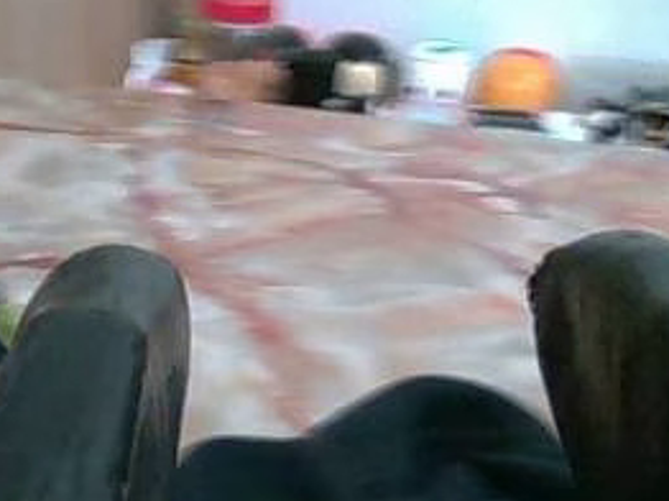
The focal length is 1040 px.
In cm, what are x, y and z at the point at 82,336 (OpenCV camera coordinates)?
(-1.8, 0.6, 7.1)

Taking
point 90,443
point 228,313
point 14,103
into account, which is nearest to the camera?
point 90,443

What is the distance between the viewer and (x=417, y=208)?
0.582 m

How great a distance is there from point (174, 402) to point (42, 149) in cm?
58.9

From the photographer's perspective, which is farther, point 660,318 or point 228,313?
point 228,313

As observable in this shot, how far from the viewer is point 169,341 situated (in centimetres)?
7.9

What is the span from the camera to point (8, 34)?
38.41 inches

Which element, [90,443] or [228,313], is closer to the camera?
[90,443]

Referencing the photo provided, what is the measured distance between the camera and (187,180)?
596 mm

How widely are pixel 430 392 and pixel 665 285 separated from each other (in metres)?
0.215

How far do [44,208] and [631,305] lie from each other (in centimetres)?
47.6

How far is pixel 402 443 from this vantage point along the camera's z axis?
27.2 centimetres

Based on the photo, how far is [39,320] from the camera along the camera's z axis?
0.246 feet

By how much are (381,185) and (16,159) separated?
220mm

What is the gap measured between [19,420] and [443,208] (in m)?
0.532

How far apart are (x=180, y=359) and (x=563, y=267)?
37 millimetres

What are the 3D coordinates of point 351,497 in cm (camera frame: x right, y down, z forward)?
(0.3, 5.7, 23.7)

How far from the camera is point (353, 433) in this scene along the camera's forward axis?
0.274m

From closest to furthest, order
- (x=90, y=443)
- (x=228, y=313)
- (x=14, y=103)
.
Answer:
(x=90, y=443) → (x=228, y=313) → (x=14, y=103)

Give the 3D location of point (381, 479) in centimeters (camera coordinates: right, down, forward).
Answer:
(1.1, 5.6, 25.6)

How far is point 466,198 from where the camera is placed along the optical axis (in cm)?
61.2

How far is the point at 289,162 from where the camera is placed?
0.649 meters
